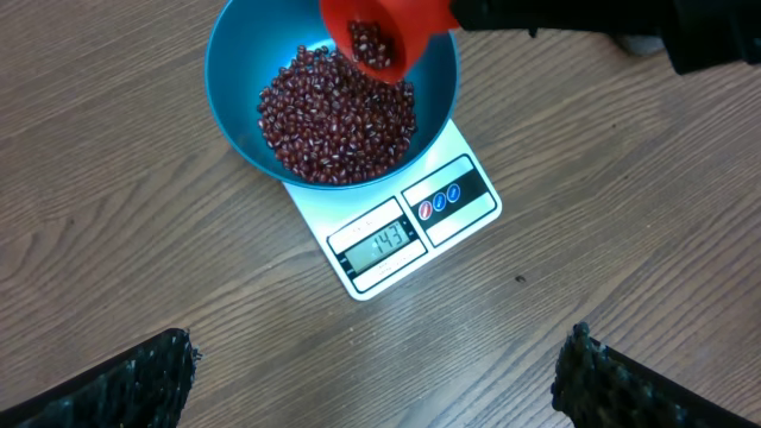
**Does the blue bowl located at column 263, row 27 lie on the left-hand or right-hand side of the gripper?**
left

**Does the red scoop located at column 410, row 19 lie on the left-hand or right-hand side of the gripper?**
right

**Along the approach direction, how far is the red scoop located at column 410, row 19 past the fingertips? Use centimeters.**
14.3

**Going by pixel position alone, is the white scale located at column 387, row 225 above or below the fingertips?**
above

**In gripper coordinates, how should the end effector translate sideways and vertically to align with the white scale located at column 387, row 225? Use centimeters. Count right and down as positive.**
[0.4, 7.7]

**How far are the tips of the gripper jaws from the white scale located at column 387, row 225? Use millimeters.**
229

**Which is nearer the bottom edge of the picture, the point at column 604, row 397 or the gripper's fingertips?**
the point at column 604, row 397

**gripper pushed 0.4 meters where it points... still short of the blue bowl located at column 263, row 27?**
no

